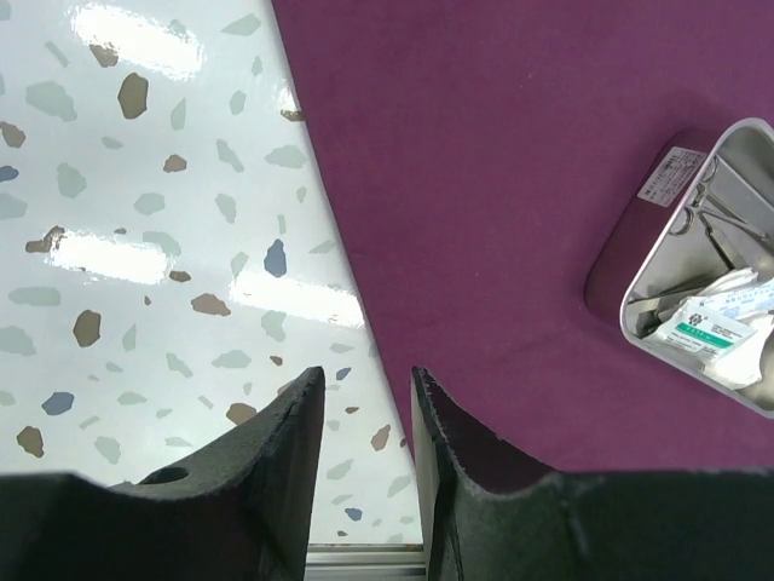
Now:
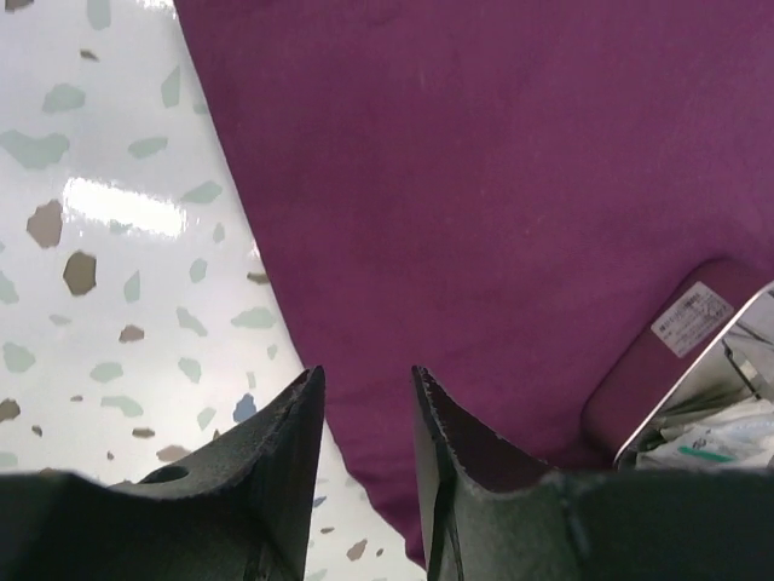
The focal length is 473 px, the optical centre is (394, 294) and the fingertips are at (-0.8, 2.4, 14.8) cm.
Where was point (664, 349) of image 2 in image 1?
[652, 206]
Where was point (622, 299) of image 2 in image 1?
[609, 164]
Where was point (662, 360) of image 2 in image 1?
[651, 214]
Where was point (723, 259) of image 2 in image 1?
[691, 129]
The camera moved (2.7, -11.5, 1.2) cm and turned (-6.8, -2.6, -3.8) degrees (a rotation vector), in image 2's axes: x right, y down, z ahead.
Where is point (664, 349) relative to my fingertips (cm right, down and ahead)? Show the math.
Same point in image 1: (652, 206)
Lens distortion: small
With the camera's turn undone = (652, 206) rotated by (6.8, 2.6, 3.8) degrees = (696, 162)
Disparity in y = 162 − 349 = -187 px
Pixels from centre = 162 − 294 = -132 px
Depth = (focal length × move down − pixels from centre × move ahead) ÷ disparity = (473 × (-11.5) − (-132) × 1.2) ÷ (-187) = (-5439.5 − (-158.4)) ÷ (-187) = -5281.1 ÷ (-187) = 28.2 cm
Right of the camera ≈ 16.3 cm
Down from the camera ≈ 3.3 cm
Offset = (right, down, depth) − fingertips = (16.3, 3.3, 28.2) − (-0.8, 2.4, 14.8) = (17.1, 0.9, 13.4) cm
Between the fingers? no
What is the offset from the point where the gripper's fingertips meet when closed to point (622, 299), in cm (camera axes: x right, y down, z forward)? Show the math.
Same point in image 1: (609, 164)
Lens distortion: small
With the camera's turn undone = (609, 164) rotated by (6.8, 2.6, 3.8) degrees = (655, 114)
Disparity in y = 114 − 299 = -185 px
Pixels from centre = 114 − 294 = -180 px
Depth = (focal length × move down − pixels from centre × move ahead) ÷ disparity = (473 × (-11.5) − (-180) × 1.2) ÷ (-185) = (-5439.5 − (-216)) ÷ (-185) = -5223.5 ÷ (-185) = 28.2 cm
Right of the camera = (x − centre x) × depth ÷ focal length = (622 − 394) × 28.2 ÷ 473 = 13.6 cm
Down from the camera = (y − centre y) × depth ÷ focal length = (299 − 294) × 28.2 ÷ 473 = 0.3 cm
Offset = (right, down, depth) − fingertips = (13.6, 0.3, 28.2) − (-0.8, 2.4, 14.8) = (14.4, -2.1, 13.4) cm
Between the fingers? no
